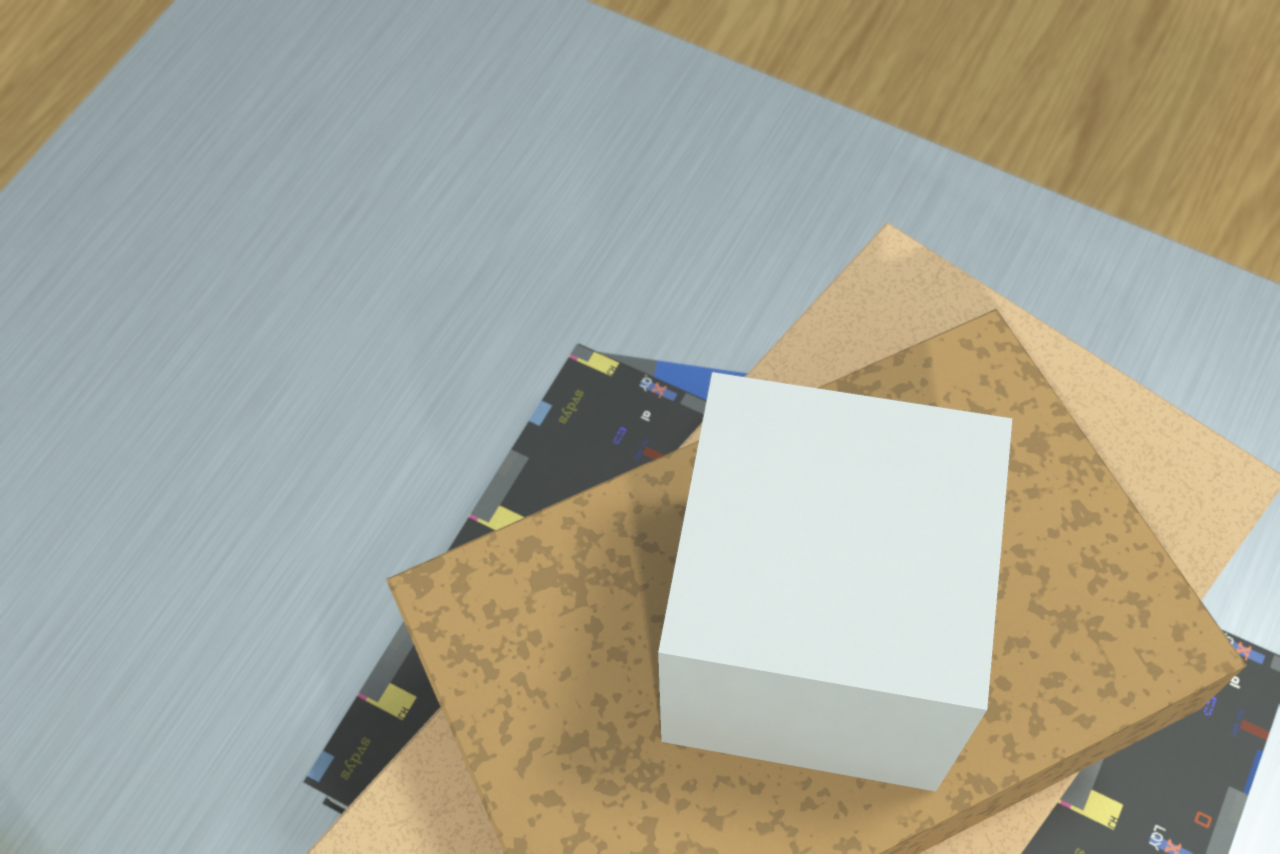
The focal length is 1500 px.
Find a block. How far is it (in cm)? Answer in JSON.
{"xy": [835, 582], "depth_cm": 24.5}
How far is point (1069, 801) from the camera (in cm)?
35.4
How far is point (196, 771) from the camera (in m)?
0.40
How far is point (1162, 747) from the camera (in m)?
0.36
